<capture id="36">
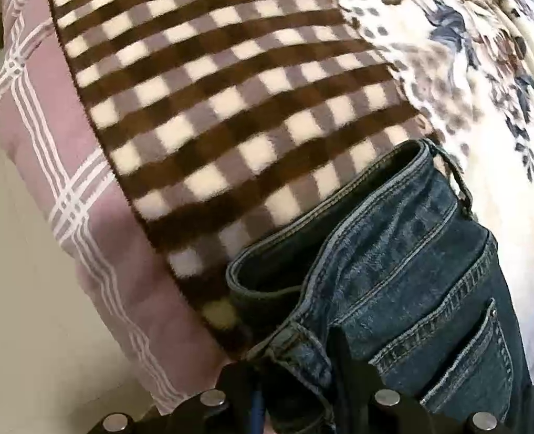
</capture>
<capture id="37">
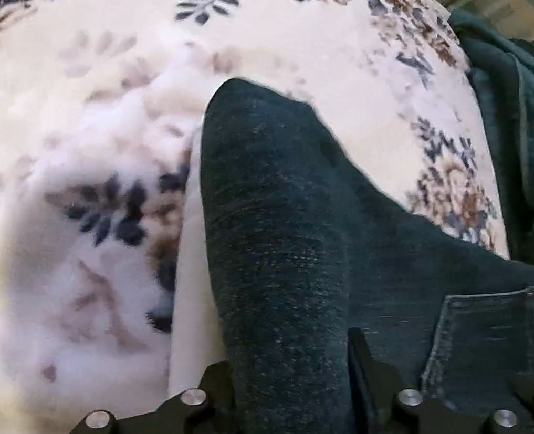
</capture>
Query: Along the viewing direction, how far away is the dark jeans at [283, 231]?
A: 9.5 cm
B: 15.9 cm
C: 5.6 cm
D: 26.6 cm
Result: A
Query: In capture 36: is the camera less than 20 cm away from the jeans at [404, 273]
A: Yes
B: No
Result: A
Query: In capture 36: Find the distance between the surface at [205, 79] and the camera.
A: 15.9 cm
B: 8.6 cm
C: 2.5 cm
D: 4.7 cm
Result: A
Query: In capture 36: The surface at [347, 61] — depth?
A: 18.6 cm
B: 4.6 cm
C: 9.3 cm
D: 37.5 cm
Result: A
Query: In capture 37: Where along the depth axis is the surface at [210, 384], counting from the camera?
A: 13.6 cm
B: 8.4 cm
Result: B
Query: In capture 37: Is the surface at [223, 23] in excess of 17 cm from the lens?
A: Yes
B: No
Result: A
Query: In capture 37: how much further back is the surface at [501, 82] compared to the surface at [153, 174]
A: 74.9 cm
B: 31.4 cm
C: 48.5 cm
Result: B
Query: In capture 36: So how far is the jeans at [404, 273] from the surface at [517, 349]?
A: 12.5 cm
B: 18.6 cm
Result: A
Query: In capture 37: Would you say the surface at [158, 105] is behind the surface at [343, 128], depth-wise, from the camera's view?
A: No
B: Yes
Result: A
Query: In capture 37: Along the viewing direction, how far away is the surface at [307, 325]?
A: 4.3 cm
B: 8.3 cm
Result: B
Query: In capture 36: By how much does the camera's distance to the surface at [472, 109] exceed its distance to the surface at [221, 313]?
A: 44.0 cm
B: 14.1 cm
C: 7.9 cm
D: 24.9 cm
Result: C
